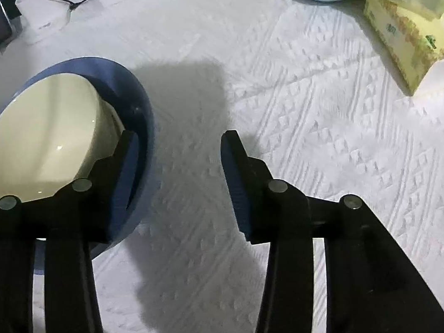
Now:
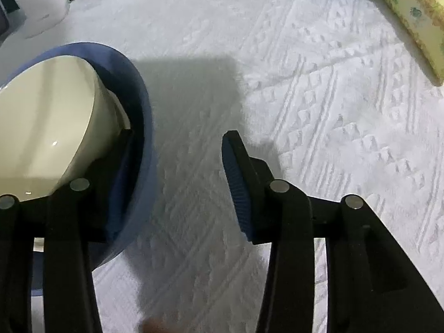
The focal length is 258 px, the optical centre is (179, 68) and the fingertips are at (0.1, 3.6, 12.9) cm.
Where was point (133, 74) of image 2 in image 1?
[134, 86]
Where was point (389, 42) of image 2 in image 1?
[365, 55]
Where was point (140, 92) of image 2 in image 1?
[141, 100]
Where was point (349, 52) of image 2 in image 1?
[327, 65]
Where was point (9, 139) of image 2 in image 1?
[21, 146]
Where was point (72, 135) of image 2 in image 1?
[77, 142]
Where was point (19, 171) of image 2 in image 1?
[30, 176]
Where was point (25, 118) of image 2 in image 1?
[35, 127]
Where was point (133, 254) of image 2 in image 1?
[134, 240]
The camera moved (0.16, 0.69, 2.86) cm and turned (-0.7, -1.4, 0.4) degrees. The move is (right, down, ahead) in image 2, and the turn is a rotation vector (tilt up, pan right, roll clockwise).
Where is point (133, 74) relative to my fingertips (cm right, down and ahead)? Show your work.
Match in image 1: (134, 86)
Lens distortion: small
With the camera's turn undone = (134, 86) rotated by (0.7, 1.4, -0.4) degrees = (141, 83)
Disparity in y = 83 - 74 = 9 px, too small to triangulate
Estimated depth ~ 13.1 cm
Right of the camera = (x - centre x) * depth / focal length = (133 - 179) * 13.1 / 258 = -2.3 cm
Down from the camera = (y - centre y) * depth / focal length = (74 - 68) * 13.1 / 258 = 0.3 cm
Offset = (right, down, depth) - fingertips = (-2.3, 0.3, 13.1) - (0.1, 3.6, 12.9) = (-2.4, -3.3, 0.2) cm
Between the fingers? no
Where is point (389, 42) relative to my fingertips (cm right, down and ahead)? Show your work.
Match in image 1: (365, 55)
Lens distortion: too large to triangulate
Estimated depth ~ 17.3 cm
Right of the camera ~ 18.8 cm
Down from the camera ~ -2.4 cm
Offset = (right, down, depth) - fingertips = (18.8, -2.4, 17.3) - (0.1, 3.6, 12.9) = (18.7, -6.0, 4.4) cm
Between the fingers? no
